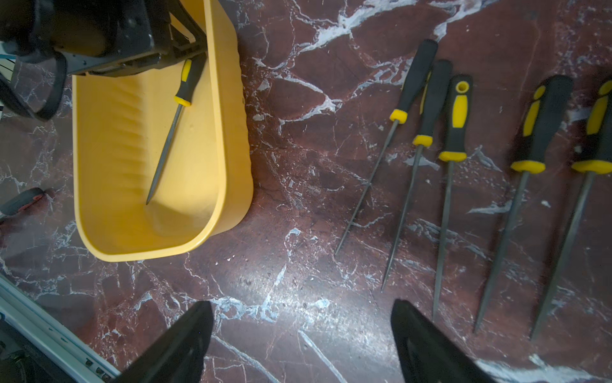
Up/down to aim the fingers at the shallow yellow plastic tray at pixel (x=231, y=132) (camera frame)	Up
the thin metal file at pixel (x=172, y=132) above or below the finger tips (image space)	Above
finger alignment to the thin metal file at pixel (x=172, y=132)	Left: 6.0 in and up: 1.2 in
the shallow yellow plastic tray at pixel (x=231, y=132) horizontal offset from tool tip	Left: 2.3 in
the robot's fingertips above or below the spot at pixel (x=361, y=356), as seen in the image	Above
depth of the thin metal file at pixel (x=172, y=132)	9.8 in
